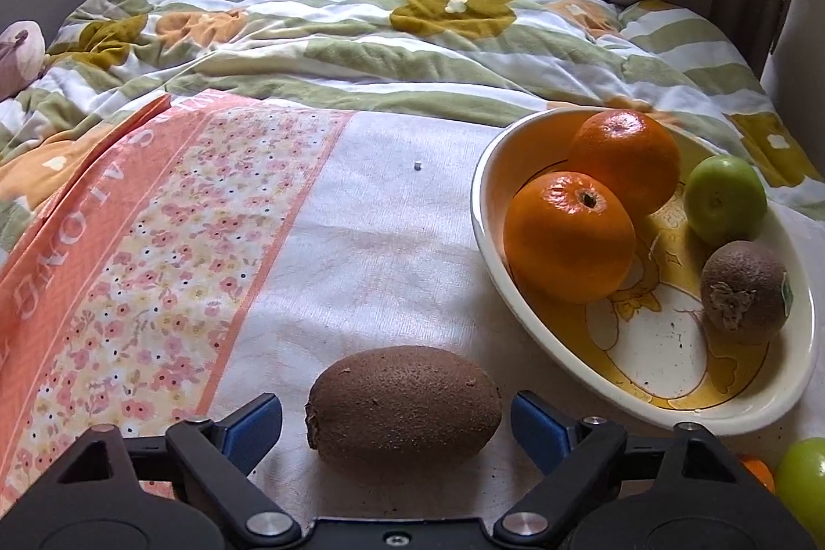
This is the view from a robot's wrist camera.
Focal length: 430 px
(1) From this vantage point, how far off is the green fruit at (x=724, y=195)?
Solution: 171 mm from the camera.
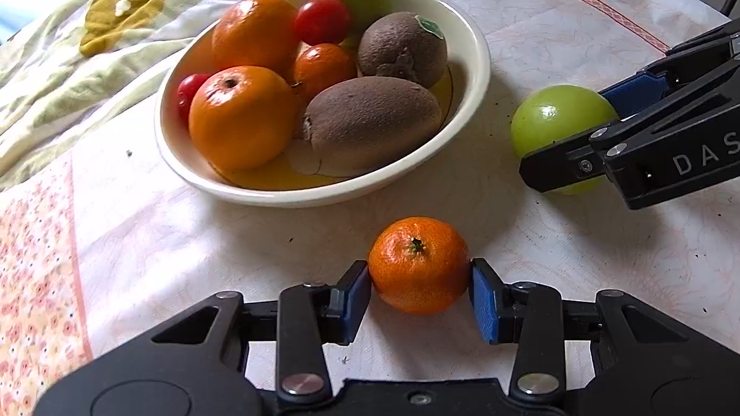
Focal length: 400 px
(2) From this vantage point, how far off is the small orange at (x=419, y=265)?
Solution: 133 mm from the camera.
